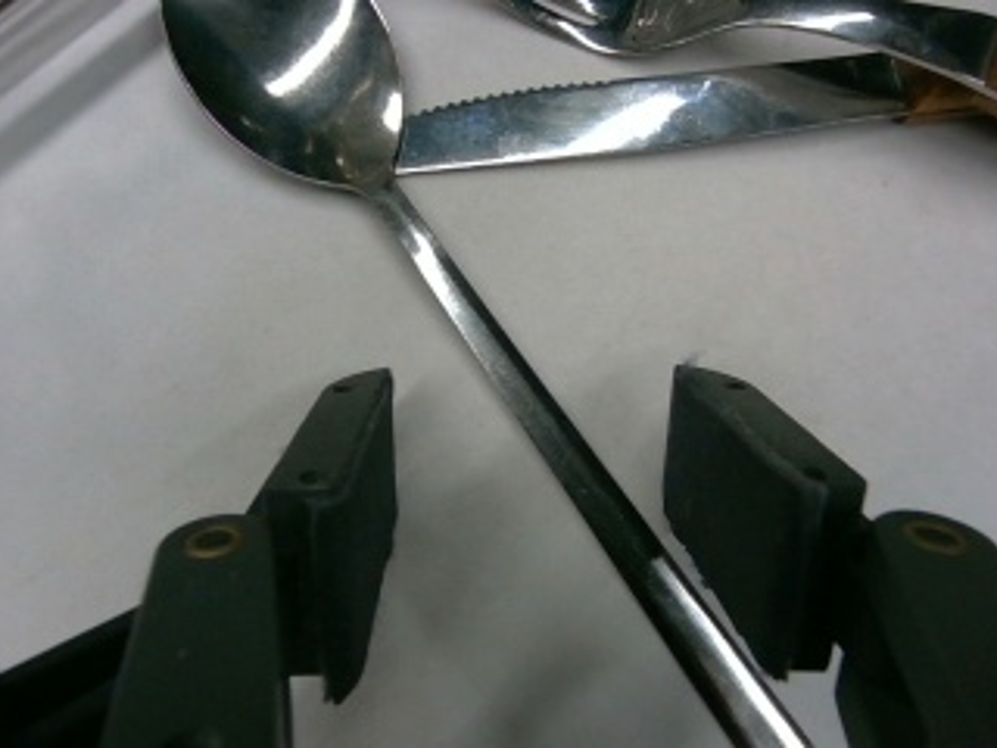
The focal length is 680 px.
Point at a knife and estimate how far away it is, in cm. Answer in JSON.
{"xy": [637, 116], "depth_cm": 12.3}
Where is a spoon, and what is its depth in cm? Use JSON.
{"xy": [285, 60], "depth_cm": 12.0}
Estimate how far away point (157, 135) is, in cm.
12.3
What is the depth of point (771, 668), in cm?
7.4
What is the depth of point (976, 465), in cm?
11.2
